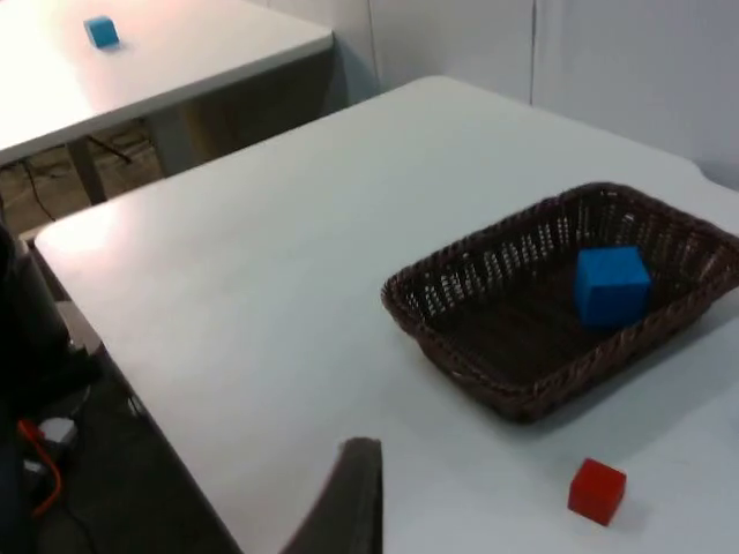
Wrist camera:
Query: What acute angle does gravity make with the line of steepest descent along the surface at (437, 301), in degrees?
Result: 23 degrees.
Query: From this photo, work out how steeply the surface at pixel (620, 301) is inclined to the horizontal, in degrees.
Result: 86 degrees.
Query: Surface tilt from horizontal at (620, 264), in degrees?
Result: 1 degree.
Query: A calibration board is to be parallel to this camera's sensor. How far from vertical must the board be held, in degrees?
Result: 36 degrees.
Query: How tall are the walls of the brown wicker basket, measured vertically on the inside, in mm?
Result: 58 millimeters.
